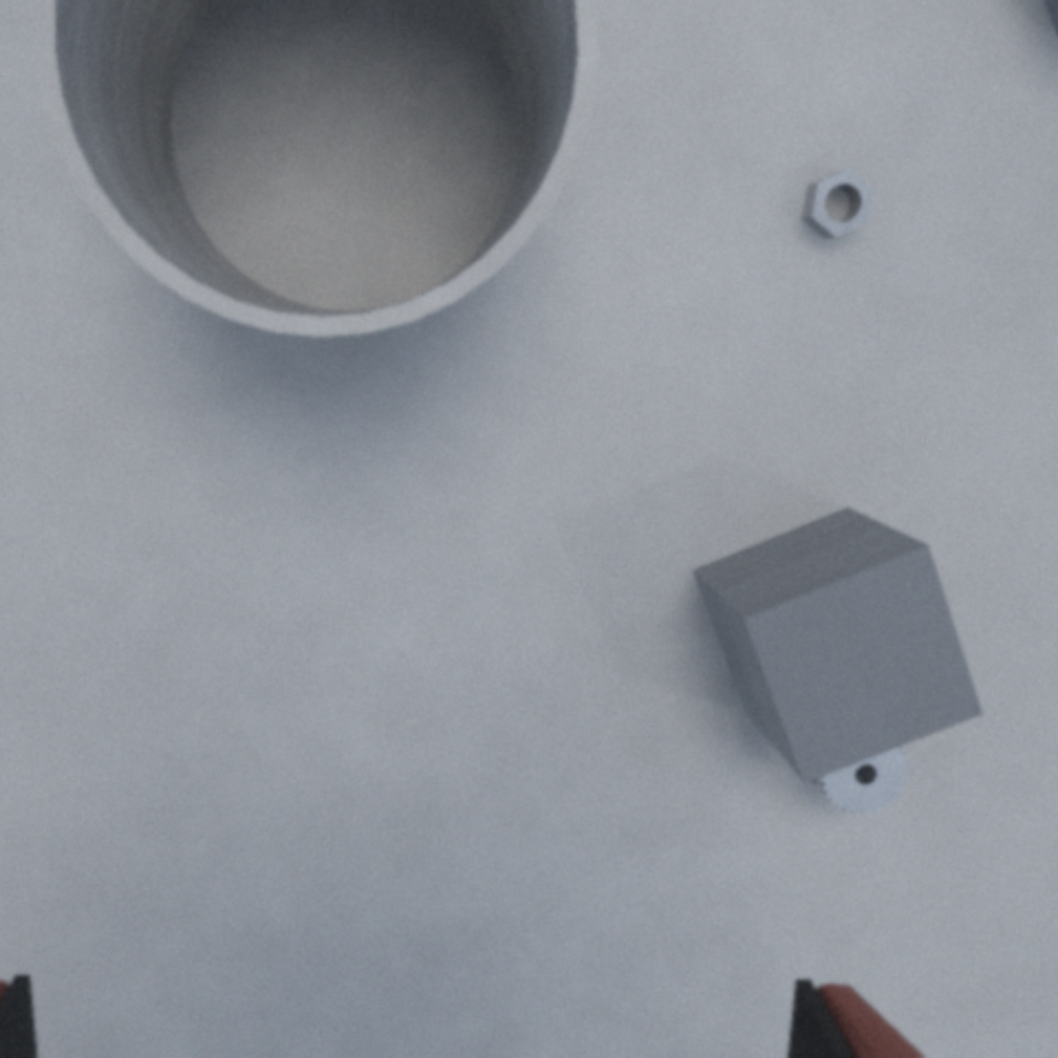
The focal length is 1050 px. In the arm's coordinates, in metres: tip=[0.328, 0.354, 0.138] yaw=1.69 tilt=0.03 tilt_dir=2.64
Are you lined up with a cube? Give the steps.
Cube: at (838, 640)
Spot straight below the gripper: (408, 631)
Gap right in the image ≈ 0.090 m
Gap up in the image ≈ 0.011 m
Image right, in the arm's axes = (cos(yaw), sin(yaw)) = (cos(1.69), sin(1.69)) = (-0.119, 0.993)
Image up, in the arm's axes = (-sin(yaw), cos(yaw)) = (-0.993, -0.119)
Move = gap right × image right + gap up × image up = 0.090 × (-0.119, 0.993) + 0.011 × (-0.993, -0.119) = (-0.022, 0.088) m
New position = tip + move = (0.328, 0.354) + (-0.022, 0.088) = (0.306, 0.442) m
Distance to move = √((-0.022)² + 0.088²) = 0.091 m
Lined up (within 0.02 m)? 0.091 ≥ 0.02, so no
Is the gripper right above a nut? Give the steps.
Nut: at (856, 203)
Spot straight below the gripper: (408, 631)
Gap right in the image ≈ 0.101 m
Gap up in the image ≈ 0.103 m
Image right, in the arm's axes = (cos(yaw), sin(yaw)) = (cos(1.69), sin(1.69)) = (-0.119, 0.993)
Image up, in the arm's axes = (-sin(yaw), cos(yaw)) = (-0.993, -0.119)
Move = gap right × image right + gap up × image up = 0.101 × (-0.119, 0.993) + 0.103 × (-0.993, -0.119) = (-0.114, 0.088) m
New position = tip + move = (0.328, 0.354) + (-0.114, 0.088) = (0.214, 0.442) m
Distance to move = √((-0.114)² + 0.088²) = 0.144 m
Lined up (within 0.02 m)? 0.144 ≥ 0.02, so no
